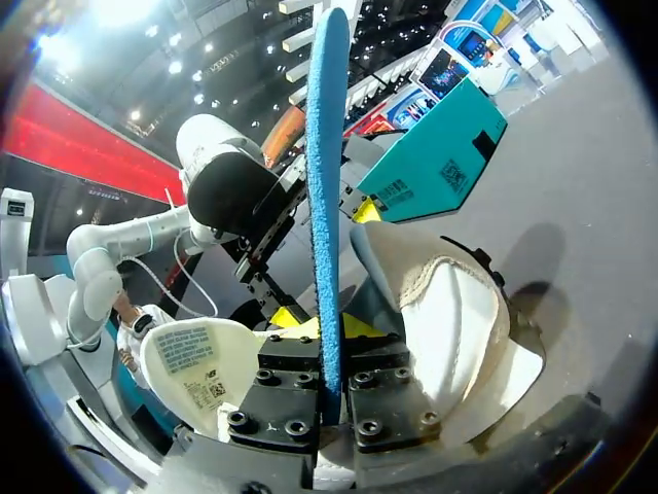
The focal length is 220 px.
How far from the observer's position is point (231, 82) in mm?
4125

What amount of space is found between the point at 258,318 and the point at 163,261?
12.487 ft

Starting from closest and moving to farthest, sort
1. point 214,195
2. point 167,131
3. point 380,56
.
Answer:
1. point 214,195
2. point 167,131
3. point 380,56

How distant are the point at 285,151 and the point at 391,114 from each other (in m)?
3.760

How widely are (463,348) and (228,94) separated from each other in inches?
249.41

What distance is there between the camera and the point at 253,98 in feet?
16.112

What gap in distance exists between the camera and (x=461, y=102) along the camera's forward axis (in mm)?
305

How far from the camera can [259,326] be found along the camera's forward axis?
246.1 cm

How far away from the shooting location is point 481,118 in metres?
0.312

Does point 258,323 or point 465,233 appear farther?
point 258,323

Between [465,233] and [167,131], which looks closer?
[465,233]

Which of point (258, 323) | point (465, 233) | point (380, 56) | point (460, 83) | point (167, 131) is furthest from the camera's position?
point (380, 56)

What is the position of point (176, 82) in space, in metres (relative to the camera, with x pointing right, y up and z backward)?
(-3.665, 3.589, -3.086)

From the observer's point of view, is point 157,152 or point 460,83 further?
point 157,152

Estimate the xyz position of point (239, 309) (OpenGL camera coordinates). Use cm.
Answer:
(-115.6, -87.9, -238.6)

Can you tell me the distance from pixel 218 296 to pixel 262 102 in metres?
5.439

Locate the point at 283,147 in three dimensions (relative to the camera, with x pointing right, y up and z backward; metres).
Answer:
(-1.486, 2.627, -5.928)

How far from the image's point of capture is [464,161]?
30.0cm

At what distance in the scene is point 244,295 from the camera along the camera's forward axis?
2.469m

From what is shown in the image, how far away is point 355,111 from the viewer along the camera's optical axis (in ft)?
21.814

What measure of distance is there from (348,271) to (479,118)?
0.492 meters

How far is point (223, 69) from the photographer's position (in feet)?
12.064

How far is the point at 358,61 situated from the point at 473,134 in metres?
8.052
